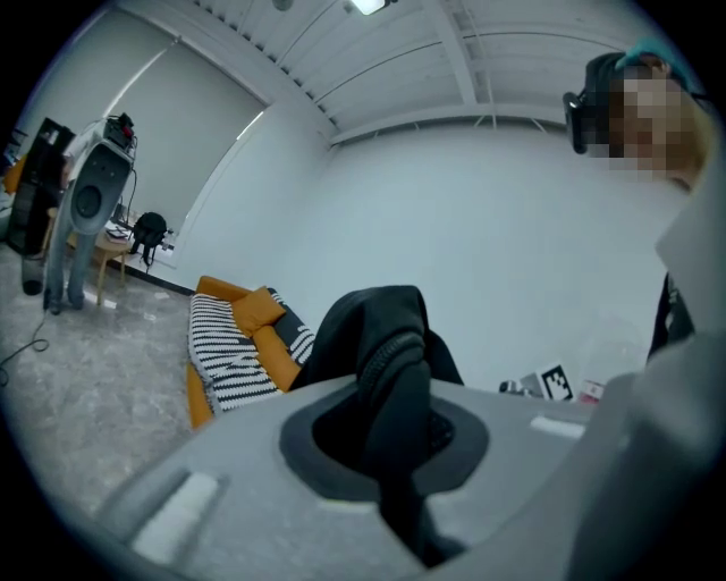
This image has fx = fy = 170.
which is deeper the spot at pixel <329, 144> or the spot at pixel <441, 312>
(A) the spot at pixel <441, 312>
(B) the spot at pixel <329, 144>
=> B
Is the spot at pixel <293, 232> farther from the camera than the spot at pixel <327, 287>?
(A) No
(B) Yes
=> B
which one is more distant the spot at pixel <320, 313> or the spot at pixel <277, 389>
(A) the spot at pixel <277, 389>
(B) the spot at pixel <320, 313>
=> B
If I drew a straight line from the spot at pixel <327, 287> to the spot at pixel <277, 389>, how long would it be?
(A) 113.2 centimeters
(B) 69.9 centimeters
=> B
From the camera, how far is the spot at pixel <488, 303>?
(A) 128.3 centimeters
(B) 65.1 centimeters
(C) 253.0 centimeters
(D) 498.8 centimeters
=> B
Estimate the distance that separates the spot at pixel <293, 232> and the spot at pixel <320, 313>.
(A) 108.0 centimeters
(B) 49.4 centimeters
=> A
